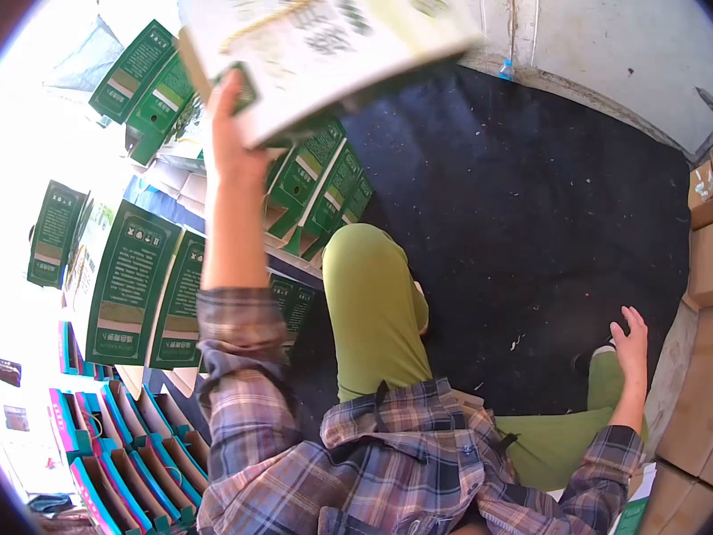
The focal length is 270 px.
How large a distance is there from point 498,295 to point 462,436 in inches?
20.69

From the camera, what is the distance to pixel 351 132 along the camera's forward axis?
102.5 cm

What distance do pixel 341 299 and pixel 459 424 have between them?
26.1 centimetres

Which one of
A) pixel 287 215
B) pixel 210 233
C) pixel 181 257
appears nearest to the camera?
pixel 210 233

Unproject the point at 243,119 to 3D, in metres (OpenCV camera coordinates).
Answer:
(-0.107, -0.137, 0.213)

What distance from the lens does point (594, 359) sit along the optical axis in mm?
483

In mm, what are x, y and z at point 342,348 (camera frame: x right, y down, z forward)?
(-23, 131, 433)

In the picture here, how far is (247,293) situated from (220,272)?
3.7 cm

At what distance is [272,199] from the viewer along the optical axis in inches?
21.22

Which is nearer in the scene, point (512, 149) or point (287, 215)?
point (287, 215)

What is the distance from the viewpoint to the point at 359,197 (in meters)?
0.834

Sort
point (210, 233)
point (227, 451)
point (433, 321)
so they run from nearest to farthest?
point (227, 451)
point (210, 233)
point (433, 321)

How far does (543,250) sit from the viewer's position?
673 mm

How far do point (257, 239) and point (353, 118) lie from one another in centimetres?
98.1

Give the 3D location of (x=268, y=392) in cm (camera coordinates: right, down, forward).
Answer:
(-8.4, 11.7, 22.9)

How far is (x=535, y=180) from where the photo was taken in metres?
0.718

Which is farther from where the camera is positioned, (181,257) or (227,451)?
(181,257)

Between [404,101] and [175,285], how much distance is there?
40.33 inches

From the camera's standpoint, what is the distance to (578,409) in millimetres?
521

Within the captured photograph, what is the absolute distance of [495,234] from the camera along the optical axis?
735 mm

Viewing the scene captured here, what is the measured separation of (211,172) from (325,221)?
0.476 metres

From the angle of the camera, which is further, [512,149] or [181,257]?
[512,149]

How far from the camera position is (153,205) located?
59.96 inches
